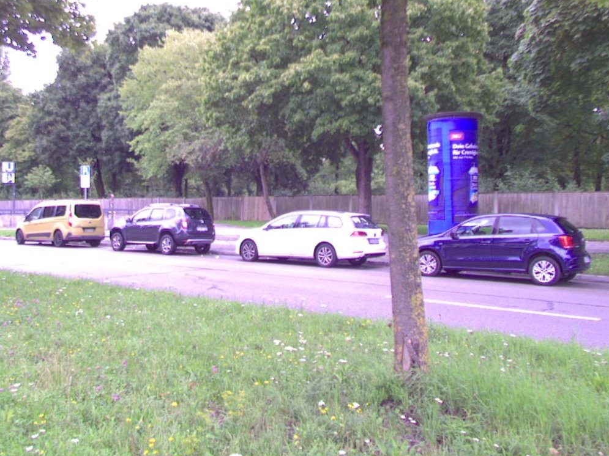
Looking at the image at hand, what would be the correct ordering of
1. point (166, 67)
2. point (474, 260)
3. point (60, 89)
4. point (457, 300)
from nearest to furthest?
1. point (457, 300)
2. point (474, 260)
3. point (166, 67)
4. point (60, 89)

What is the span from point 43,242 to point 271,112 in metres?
10.4

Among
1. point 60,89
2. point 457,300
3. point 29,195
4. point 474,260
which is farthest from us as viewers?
point 29,195

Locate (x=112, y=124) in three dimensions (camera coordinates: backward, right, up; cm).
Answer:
(-5530, -1795, 938)

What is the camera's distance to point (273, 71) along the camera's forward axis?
22.1m

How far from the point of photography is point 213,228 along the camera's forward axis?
20501 mm

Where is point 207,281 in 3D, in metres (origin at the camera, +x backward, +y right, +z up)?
(-12.22, -1.96, -1.04)

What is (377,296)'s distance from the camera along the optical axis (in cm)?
1027

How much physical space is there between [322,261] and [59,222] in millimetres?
12146

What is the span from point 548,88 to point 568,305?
6274mm

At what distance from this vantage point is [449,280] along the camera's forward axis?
1342 centimetres

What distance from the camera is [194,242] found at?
64.7 feet

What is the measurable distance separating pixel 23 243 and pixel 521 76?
64.3ft

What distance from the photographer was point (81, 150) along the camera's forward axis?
59.8 metres

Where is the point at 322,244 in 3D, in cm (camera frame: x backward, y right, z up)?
(-1624, 44, -42)

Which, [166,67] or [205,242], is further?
[166,67]

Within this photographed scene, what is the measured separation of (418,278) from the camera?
14.0m

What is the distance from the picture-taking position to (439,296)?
34.7ft

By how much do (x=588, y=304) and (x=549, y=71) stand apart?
569 cm

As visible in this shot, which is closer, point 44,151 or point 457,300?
point 457,300

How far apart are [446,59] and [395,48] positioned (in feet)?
61.9

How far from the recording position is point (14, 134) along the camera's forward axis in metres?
67.9
